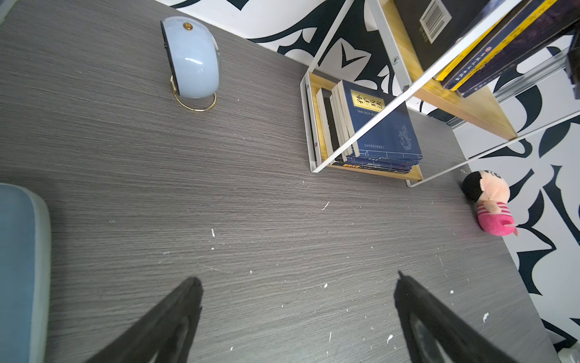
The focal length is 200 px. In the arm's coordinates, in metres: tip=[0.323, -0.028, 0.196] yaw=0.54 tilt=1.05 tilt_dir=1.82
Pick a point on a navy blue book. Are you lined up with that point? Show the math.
Navy blue book: pixel (389, 142)
Going straight down, the gripper lands at: (225, 295)
Gap right in the picture: about 0.236 m
Gap up in the picture: about 0.224 m
Picture right, in the arm's axes = (cos(yaw), sin(yaw)) = (cos(0.54), sin(0.54)) = (0.858, 0.514)
Picture up, in the arm's axes = (-sin(yaw), cos(yaw)) = (-0.514, 0.858)
Move = gap right * picture right + gap up * picture up = 0.236 * (0.858, 0.514) + 0.224 * (-0.514, 0.858) = (0.087, 0.313) m
Goal = tip + move = (0.323, -0.028) + (0.087, 0.313) = (0.410, 0.285) m
Distance to move = sqrt(0.087^2 + 0.313^2) = 0.325 m
Lined up (within 0.02 m)? 0.325 >= 0.02, so no
